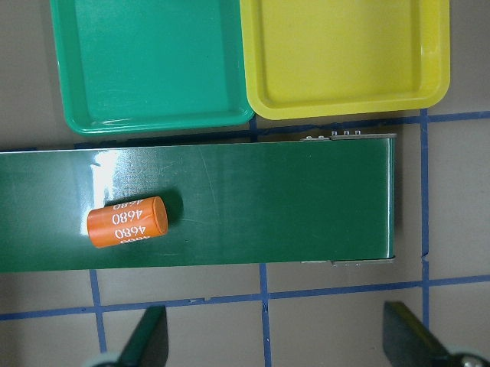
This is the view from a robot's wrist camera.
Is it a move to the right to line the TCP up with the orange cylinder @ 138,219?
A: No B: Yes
A: No
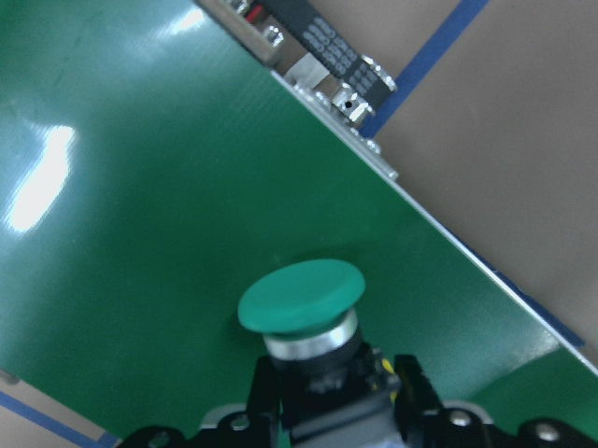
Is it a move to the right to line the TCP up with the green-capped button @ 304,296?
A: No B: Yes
A: No
